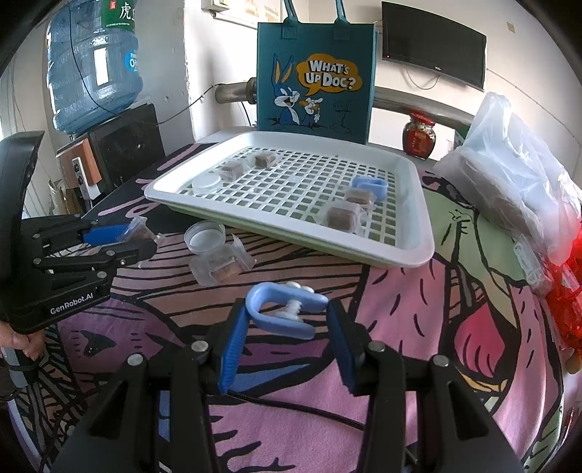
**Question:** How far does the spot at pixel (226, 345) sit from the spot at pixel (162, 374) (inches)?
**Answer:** 1.1 in

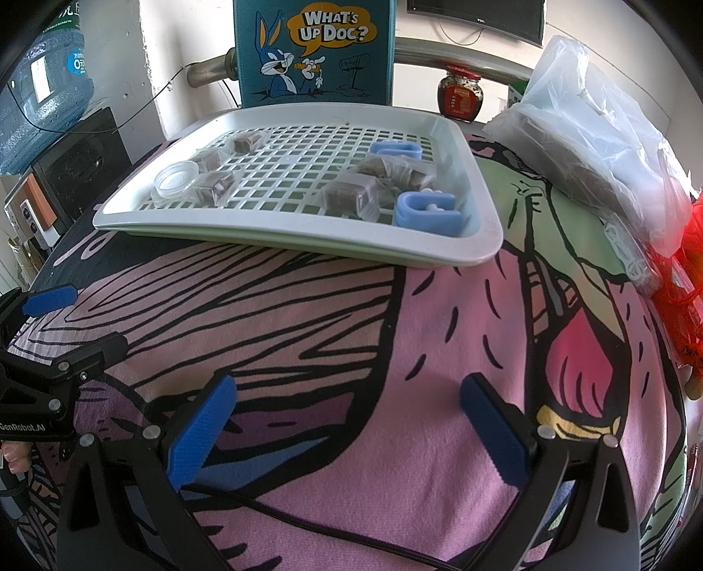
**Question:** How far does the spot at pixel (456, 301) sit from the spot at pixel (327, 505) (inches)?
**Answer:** 4.6 in

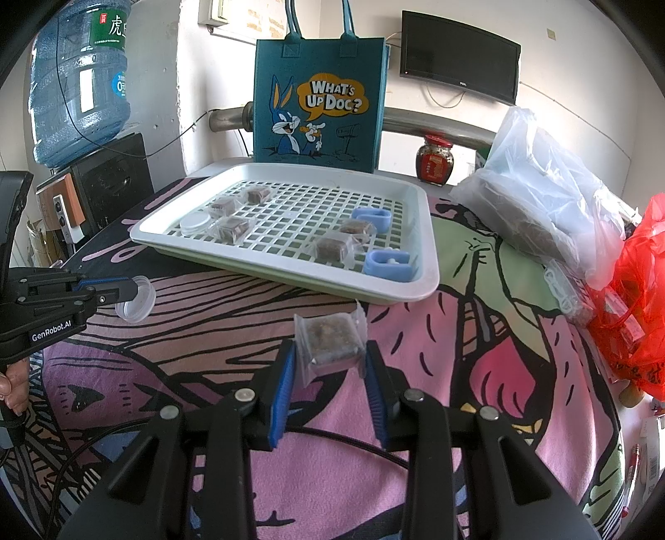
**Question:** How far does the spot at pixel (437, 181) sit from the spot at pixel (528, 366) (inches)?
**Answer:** 16.8 in

